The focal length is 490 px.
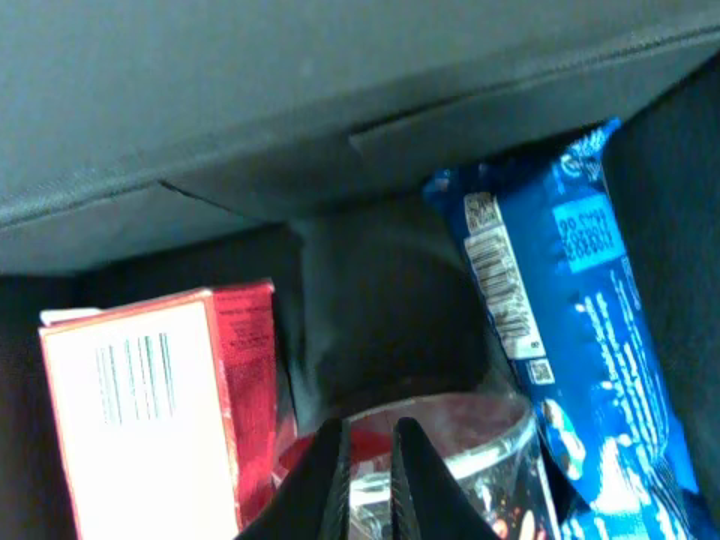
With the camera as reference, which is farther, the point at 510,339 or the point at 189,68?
the point at 510,339

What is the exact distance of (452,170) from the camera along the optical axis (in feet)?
0.473

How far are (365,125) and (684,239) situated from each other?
8.4 centimetres

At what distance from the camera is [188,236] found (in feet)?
0.527

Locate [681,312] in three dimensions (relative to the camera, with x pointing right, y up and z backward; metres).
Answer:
(0.085, -0.011, -0.127)

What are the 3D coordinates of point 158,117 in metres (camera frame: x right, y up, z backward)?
(-0.042, 0.032, -0.102)

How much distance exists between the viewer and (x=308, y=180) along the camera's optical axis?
0.126 m

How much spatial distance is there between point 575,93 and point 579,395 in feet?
0.235

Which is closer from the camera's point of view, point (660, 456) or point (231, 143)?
point (231, 143)

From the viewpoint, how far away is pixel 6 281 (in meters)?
0.148

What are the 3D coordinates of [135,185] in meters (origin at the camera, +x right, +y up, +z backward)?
(-0.046, 0.017, -0.101)

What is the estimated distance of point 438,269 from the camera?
0.551 feet

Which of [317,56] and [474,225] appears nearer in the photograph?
[317,56]

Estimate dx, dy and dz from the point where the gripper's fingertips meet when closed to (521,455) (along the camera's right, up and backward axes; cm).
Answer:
(3.7, -1.0, -1.8)

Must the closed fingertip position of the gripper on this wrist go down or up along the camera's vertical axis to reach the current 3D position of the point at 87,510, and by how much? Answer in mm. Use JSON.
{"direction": "down", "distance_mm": 32}

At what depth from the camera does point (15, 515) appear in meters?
0.139

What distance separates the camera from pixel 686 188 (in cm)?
11.2

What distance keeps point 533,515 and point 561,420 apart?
2.4cm

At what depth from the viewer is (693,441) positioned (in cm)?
13.7

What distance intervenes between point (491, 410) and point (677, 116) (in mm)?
81

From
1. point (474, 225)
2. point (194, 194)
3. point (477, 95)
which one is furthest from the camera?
point (474, 225)

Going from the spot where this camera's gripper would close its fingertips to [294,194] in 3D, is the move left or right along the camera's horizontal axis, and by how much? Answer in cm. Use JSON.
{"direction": "left", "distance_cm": 1.9}

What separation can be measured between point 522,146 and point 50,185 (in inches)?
4.55

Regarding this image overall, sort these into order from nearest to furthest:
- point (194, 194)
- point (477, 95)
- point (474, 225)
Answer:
point (477, 95)
point (194, 194)
point (474, 225)

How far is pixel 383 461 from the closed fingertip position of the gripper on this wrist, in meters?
0.012

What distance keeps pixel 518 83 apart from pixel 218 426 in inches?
4.24

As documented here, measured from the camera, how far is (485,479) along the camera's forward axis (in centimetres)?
10.8
